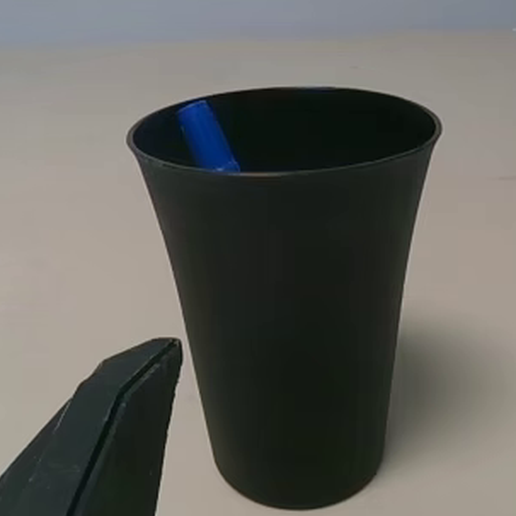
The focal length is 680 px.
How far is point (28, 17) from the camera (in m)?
1.28
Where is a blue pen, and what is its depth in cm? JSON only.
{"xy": [206, 137], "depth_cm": 20.2}
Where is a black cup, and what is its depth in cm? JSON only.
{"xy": [290, 285], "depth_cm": 17.1}
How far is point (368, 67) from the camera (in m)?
0.80
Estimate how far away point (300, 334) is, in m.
0.18
